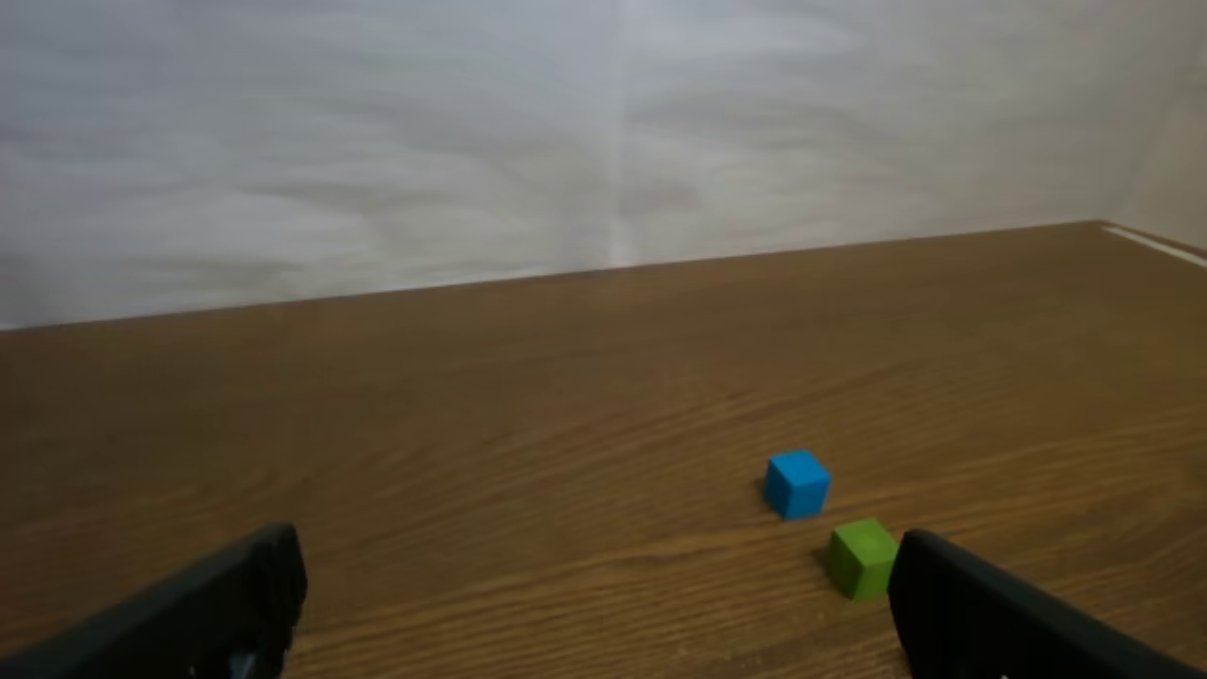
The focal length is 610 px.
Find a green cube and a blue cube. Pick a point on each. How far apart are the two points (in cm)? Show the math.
Green cube: at (860, 555), depth ~ 30.8 cm
Blue cube: at (798, 478), depth ~ 35.0 cm
Offset in the image plane ~ 3.5 cm
Depth offset = 35.0 - 30.8 = 4.2 cm
Straight-line distance = sqrt(offset in the image plane**2 + depth offset**2) = sqrt(3.5**2 + 4.2**2) = 5.5 cm
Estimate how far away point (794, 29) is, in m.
0.63
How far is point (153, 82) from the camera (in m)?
0.48
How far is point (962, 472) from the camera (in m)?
0.40
